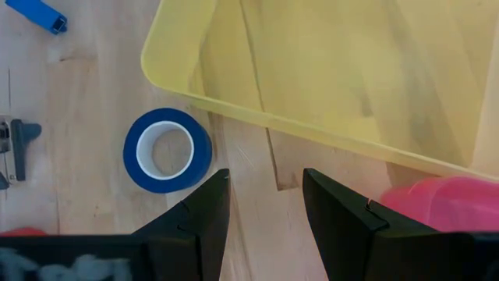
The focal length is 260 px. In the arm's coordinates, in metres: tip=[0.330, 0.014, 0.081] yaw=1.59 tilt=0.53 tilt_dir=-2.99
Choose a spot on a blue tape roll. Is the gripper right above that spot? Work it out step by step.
Blue tape roll: at (161, 120)
Where the gripper would land: (271, 182)
Error right in the picture ≈ -0.078 m
Error up in the picture ≈ 0.045 m
Picture right, in the arm's axes = (cos(yaw), sin(yaw)) = (cos(1.59), sin(1.59)) = (-0.019, 1.000)
Picture up, in the arm's axes = (-sin(yaw), cos(yaw)) = (-1.000, -0.019)
Move = error right × picture right + error up × picture up = -0.078 × (-0.019, 1.000) + 0.045 × (-1.000, -0.019) = (-0.044, -0.079) m
Goal = tip + move = (0.330, 0.014) + (-0.044, -0.079) = (0.286, -0.065) m
Distance to move = √((-0.044)² + (-0.079)²) = 0.090 m
Lined up (within 0.02 m)? 0.090 ≥ 0.02, so no
